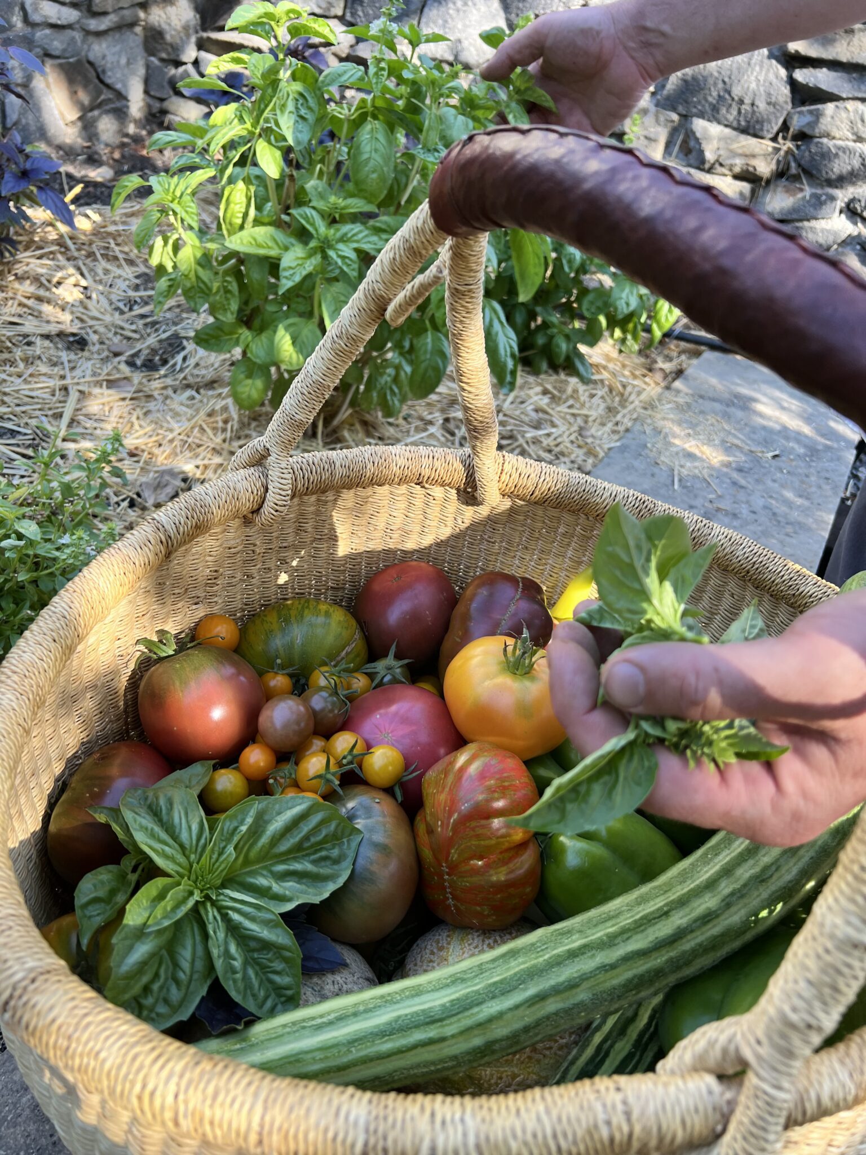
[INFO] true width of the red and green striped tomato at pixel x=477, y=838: 66 mm.
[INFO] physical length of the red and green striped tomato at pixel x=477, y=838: 105 mm.
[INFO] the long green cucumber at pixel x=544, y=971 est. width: 49 mm.
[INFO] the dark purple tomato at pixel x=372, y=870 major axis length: 86 mm.
